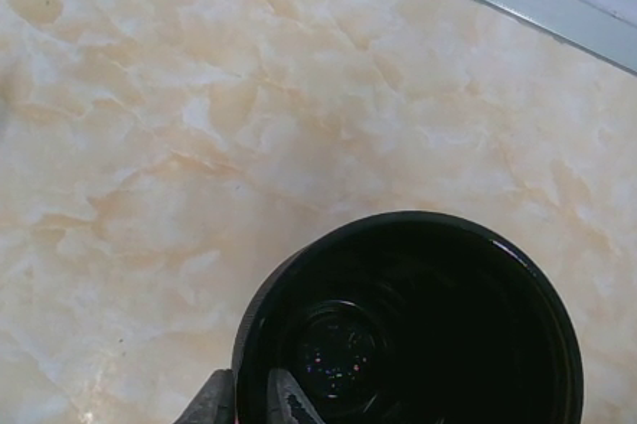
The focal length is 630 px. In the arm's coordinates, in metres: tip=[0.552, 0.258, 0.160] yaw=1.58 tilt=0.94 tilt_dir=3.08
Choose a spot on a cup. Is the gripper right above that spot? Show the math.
Cup: pixel (421, 349)
Where the gripper would land: (227, 362)
Gap right in the picture ≈ 0.061 m
Gap up in the picture ≈ 0.006 m
Picture right, in the arm's axes = (cos(yaw), sin(yaw)) = (cos(1.58), sin(1.58)) = (-0.009, 1.000)
Picture up, in the arm's axes = (-sin(yaw), cos(yaw)) = (-1.000, -0.009)
Move = gap right × picture right + gap up × picture up = 0.061 × (-0.009, 1.000) + 0.006 × (-1.000, -0.009) = (-0.007, 0.061) m
Goal = tip + move = (0.552, 0.258) + (-0.007, 0.061) = (0.545, 0.319) m
Distance to move = √((-0.007)² + 0.061²) = 0.061 m
Lined up (within 0.02 m)? 0.061 ≥ 0.02, so no
